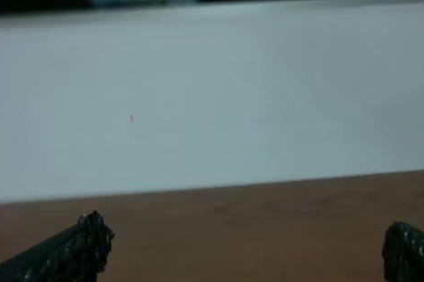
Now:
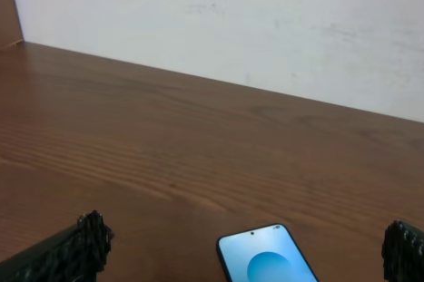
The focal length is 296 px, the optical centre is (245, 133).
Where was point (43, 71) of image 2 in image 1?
[3, 232]
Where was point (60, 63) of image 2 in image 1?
[21, 217]
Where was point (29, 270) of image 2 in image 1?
on the gripper
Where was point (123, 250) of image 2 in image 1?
out of view
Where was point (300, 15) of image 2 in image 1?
[236, 115]
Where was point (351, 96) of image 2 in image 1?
[305, 169]
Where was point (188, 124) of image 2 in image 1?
[157, 246]
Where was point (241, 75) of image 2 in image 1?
[201, 179]
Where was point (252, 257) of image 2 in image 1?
out of view
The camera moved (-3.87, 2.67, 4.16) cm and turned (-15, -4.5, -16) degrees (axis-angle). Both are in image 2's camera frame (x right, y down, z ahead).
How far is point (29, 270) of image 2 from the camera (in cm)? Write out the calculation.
Same point in image 1: it moves with the camera, so can't triangulate
Estimated depth ≈ 6.6 cm
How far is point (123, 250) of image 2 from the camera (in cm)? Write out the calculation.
Same point in image 1: out of view, so can't triangulate
Estimated depth ≈ 26.0 cm
